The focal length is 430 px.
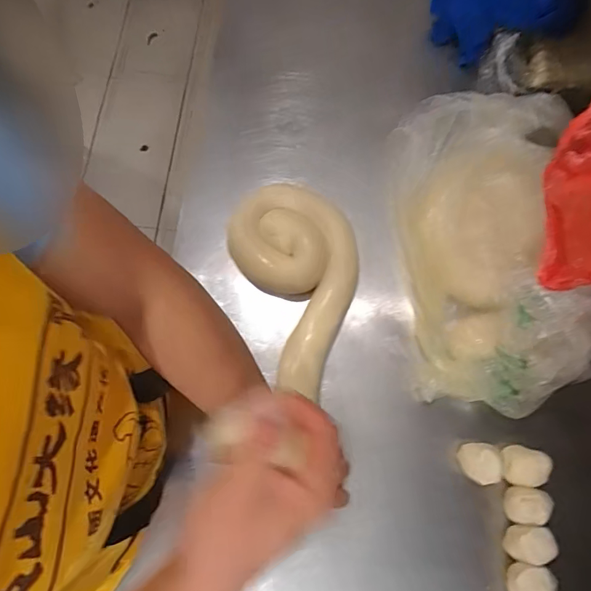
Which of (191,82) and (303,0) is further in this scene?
(191,82)

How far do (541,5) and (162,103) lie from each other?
1182 mm

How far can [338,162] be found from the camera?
652mm

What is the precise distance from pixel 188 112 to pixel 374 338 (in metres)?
1.168

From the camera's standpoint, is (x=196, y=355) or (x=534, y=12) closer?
(x=196, y=355)

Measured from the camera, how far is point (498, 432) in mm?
580

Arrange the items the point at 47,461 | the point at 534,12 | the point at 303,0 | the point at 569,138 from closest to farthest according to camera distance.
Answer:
the point at 47,461
the point at 569,138
the point at 534,12
the point at 303,0

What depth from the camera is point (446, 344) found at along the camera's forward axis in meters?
0.552

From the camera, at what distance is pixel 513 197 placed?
1.704 feet

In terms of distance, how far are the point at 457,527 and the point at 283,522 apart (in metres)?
0.394

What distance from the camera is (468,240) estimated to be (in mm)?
542

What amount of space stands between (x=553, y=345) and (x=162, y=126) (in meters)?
1.368

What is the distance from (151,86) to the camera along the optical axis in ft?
4.735

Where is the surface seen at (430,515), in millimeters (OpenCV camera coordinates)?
(173, 280, 555)

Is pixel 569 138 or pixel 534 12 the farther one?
pixel 534 12

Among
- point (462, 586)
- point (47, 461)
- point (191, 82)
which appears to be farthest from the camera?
point (191, 82)

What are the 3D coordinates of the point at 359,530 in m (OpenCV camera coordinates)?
(0.083, 0.303, 0.562)

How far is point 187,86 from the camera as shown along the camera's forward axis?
1.425 m

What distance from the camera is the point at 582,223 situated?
332mm

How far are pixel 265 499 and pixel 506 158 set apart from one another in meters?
0.503

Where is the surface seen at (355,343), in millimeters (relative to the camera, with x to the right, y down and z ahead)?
(83, 66, 596)

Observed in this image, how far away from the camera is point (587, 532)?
635 mm

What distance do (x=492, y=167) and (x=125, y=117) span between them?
1311mm
